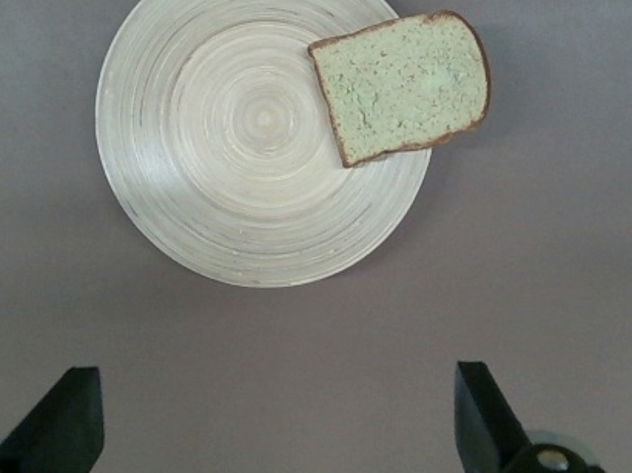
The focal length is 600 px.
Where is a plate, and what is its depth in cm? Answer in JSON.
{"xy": [216, 144], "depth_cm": 56.5}
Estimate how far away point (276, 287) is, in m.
0.549
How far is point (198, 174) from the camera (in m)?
0.566
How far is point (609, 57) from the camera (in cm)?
54.5
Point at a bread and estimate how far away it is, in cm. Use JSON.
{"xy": [404, 82], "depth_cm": 50.2}
